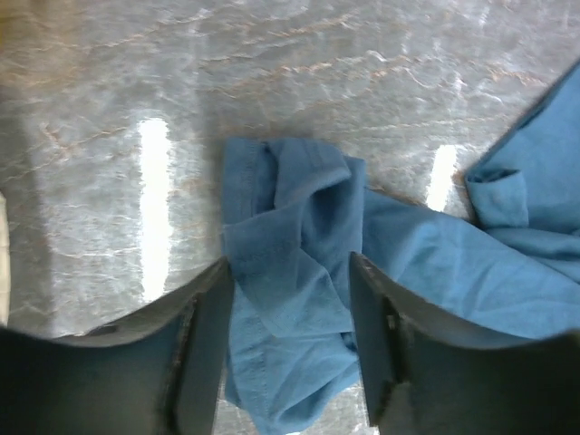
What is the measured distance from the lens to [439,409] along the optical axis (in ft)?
0.20

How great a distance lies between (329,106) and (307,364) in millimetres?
162

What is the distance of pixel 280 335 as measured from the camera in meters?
0.19

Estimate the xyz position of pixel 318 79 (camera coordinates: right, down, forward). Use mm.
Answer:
(14, -84, 214)

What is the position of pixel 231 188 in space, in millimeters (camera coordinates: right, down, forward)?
(-37, -18, 206)

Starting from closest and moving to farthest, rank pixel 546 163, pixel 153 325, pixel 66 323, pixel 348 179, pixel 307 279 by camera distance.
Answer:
pixel 153 325 < pixel 307 279 < pixel 348 179 < pixel 66 323 < pixel 546 163

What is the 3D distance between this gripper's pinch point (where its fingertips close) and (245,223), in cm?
4.8

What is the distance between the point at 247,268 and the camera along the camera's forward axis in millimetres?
185

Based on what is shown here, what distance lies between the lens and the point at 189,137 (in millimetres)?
208

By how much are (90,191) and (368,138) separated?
173 mm

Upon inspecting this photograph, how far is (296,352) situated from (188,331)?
5.73 inches

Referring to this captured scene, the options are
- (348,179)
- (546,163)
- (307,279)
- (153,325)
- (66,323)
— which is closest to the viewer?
(153,325)

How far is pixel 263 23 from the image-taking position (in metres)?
0.20

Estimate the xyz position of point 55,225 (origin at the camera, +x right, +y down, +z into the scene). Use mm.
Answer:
(-141, 4, 207)

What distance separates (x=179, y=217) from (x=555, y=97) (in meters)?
0.27

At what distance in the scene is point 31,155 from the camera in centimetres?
19.4

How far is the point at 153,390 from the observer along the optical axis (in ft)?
0.22

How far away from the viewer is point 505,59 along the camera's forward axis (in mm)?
234

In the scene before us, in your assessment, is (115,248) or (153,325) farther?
(115,248)

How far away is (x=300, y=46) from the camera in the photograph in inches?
8.11

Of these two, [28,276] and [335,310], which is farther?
[28,276]

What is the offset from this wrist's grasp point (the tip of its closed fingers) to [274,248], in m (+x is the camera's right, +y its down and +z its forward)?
(-0.009, -0.003, 0.034)

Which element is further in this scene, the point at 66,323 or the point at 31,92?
the point at 66,323

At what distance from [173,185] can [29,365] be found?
0.18m

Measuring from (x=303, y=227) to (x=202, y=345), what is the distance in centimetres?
10.2

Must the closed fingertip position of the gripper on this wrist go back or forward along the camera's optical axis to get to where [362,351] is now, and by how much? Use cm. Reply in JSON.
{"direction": "back", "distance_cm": 2.8}

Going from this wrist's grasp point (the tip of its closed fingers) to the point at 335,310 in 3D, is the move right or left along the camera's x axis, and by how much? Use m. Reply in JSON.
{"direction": "right", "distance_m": 0.024}
